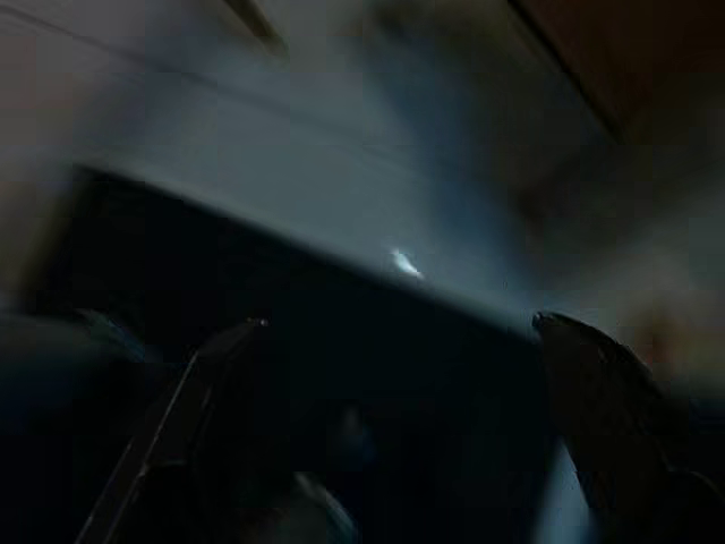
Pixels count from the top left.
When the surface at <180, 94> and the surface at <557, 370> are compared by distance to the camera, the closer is the surface at <557, 370>.
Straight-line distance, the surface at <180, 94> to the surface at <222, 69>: 0.09 m.
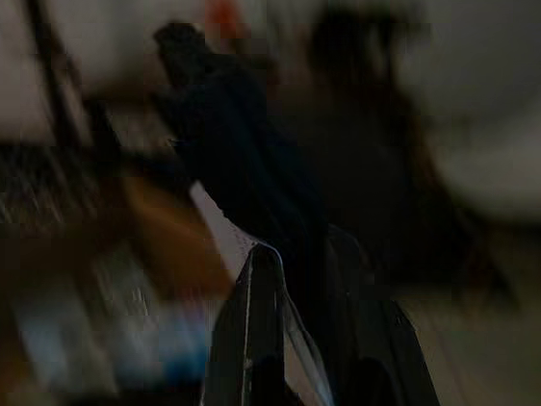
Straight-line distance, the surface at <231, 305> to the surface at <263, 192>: 0.03 m.
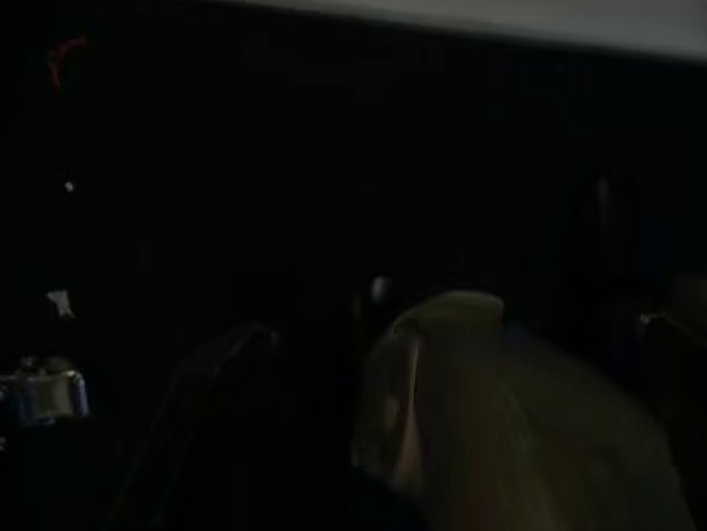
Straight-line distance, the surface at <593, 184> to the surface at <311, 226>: 0.30 m.
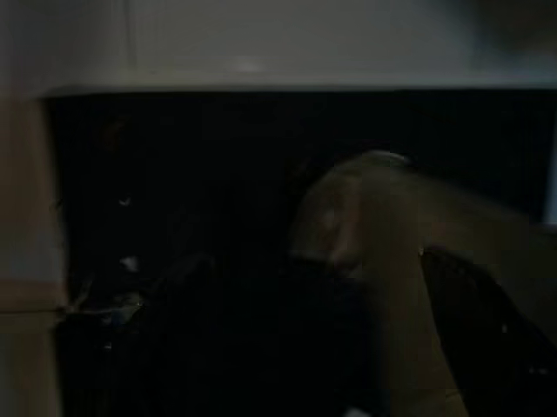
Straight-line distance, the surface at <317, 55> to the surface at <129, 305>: 0.55 m.
